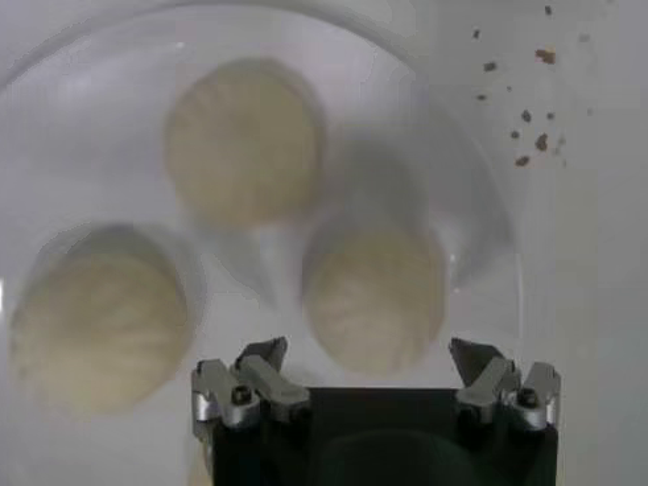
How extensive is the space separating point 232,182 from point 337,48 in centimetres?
9.1

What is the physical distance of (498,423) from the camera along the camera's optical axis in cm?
14.5

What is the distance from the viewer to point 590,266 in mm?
286

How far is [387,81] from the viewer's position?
239mm

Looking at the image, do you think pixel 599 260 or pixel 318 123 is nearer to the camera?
pixel 318 123

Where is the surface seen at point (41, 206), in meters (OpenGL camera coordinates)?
(-0.145, 0.019, -0.229)

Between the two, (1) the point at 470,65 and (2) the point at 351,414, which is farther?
(1) the point at 470,65

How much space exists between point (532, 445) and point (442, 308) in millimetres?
136

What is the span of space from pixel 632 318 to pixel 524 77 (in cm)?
18.5

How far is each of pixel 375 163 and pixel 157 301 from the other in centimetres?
14.1

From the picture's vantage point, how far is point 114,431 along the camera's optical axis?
247 millimetres

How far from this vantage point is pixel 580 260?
0.28 m

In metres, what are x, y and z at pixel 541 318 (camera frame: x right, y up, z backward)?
(0.148, -0.052, -0.284)

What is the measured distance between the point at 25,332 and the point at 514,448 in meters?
0.21

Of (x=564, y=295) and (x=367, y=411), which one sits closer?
(x=367, y=411)

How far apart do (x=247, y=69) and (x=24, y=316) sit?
163mm

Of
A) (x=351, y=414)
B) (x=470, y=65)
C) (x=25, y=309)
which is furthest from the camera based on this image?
(x=470, y=65)

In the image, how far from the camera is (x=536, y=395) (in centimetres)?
14.7

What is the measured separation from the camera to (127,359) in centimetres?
20.7

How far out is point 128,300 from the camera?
21.3 centimetres

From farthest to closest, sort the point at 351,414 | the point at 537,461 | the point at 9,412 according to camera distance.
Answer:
the point at 9,412
the point at 351,414
the point at 537,461

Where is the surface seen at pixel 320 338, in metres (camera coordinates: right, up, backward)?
(-0.002, -0.057, -0.260)

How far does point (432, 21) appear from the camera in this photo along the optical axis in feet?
0.86
